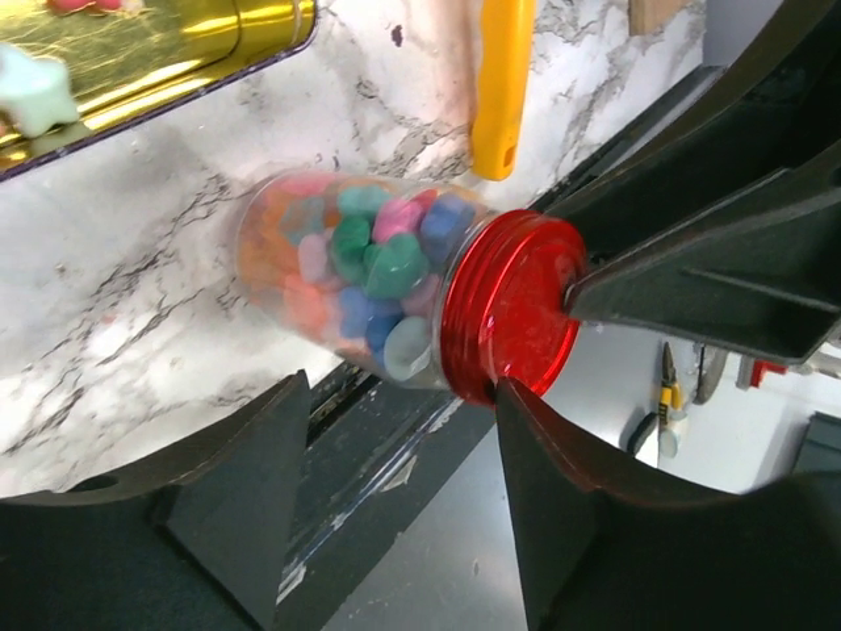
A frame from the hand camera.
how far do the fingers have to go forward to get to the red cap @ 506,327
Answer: 1.4 cm
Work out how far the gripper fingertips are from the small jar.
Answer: 3.0 cm
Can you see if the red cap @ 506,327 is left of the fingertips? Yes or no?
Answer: no
